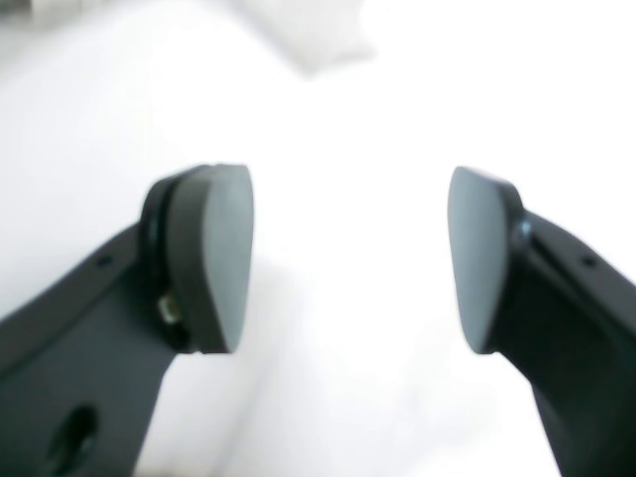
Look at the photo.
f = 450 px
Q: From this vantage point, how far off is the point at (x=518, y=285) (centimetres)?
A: 7.9 centimetres
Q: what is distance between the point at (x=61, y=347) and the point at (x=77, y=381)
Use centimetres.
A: 0.6 centimetres
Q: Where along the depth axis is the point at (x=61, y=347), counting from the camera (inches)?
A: 2.5 inches
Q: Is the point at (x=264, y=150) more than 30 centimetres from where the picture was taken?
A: no
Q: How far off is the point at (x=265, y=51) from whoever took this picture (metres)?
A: 0.206 metres
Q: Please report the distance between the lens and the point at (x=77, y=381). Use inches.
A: 2.7 inches
